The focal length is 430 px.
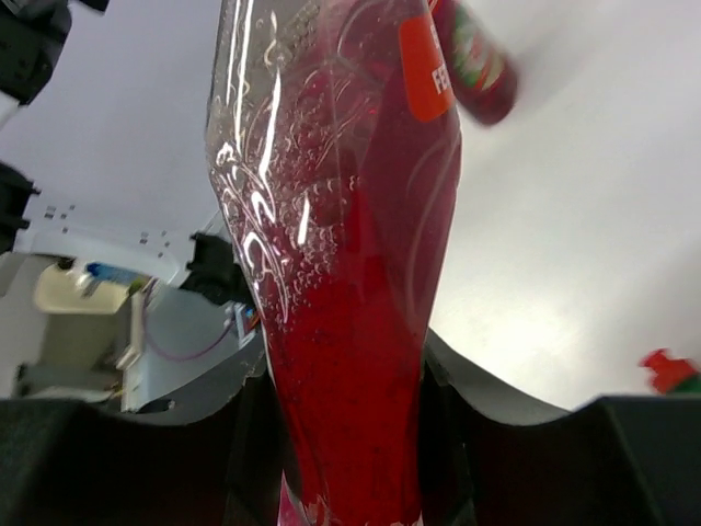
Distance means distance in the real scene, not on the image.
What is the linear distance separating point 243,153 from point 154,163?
837mm

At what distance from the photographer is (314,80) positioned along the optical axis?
77 millimetres

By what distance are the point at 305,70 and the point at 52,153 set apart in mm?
861

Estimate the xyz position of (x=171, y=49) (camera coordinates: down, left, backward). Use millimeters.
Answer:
(-350, 295, -682)

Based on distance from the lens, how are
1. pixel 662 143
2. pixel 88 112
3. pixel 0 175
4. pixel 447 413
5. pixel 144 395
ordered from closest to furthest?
1. pixel 447 413
2. pixel 662 143
3. pixel 0 175
4. pixel 88 112
5. pixel 144 395

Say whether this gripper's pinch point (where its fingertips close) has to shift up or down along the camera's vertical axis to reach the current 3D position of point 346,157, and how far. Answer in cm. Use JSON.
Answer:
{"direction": "up", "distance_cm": 3.9}

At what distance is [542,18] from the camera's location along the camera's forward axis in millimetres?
490

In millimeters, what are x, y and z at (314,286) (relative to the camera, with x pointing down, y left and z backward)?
(4, 8, -82)

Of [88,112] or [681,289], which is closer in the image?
[681,289]

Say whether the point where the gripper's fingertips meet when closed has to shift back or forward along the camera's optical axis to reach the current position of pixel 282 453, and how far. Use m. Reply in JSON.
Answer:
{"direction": "back", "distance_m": 0.046}

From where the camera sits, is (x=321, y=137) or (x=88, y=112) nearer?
(x=321, y=137)

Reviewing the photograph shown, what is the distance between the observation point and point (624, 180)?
372 millimetres

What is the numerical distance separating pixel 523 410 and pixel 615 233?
0.360 m

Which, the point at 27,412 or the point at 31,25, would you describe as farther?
the point at 31,25

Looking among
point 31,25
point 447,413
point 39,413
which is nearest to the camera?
point 39,413

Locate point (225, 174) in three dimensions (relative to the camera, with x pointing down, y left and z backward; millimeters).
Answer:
(-18, 26, -85)

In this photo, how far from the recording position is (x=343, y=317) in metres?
0.083

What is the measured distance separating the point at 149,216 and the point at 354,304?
36.66 inches

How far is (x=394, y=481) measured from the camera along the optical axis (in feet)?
0.295

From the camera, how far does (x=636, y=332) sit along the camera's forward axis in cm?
33.1

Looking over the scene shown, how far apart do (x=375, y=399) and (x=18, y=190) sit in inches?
22.03

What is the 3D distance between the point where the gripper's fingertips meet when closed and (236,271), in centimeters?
51.8

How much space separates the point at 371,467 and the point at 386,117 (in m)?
0.070

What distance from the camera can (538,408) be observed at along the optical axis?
0.067 metres

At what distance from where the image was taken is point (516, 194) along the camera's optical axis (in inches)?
17.44

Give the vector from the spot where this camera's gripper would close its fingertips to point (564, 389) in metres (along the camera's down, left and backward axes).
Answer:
(0.082, -0.176, -0.205)

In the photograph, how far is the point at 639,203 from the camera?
1.175 ft
